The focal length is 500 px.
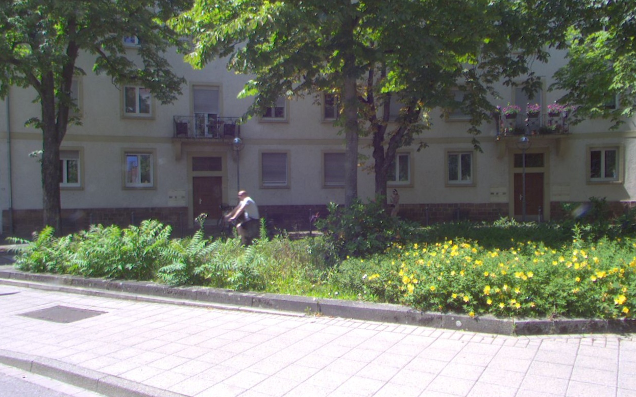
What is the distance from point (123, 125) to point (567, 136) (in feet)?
65.0

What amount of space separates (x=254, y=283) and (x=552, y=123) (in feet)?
68.3

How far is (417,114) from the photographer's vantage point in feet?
65.4

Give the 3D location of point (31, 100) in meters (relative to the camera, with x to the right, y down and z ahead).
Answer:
(-11.93, -3.93, 20.66)

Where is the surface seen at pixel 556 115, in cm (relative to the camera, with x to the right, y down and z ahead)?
(1066, -357, 2282)

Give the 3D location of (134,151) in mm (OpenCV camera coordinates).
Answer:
(-8211, -2028, 22250)

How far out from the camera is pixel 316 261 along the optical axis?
8.15 metres

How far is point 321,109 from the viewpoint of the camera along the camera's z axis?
79.6 feet

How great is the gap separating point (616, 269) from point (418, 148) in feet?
64.8

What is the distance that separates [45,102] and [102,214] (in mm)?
5835

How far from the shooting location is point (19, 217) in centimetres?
2036

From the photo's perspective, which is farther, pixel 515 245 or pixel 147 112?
pixel 147 112

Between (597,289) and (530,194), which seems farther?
(530,194)

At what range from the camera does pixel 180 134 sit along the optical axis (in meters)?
22.8

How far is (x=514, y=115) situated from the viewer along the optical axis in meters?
23.1

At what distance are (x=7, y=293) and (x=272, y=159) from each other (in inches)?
644

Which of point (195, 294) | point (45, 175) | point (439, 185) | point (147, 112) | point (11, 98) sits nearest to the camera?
point (195, 294)

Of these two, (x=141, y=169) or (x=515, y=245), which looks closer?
(x=515, y=245)

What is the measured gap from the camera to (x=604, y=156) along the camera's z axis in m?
23.4

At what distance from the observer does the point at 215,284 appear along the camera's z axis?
7487 millimetres

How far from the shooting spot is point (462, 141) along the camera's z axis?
2434cm

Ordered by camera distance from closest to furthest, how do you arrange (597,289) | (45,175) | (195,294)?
(597,289)
(195,294)
(45,175)

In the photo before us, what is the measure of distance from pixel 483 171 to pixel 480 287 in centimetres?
2015
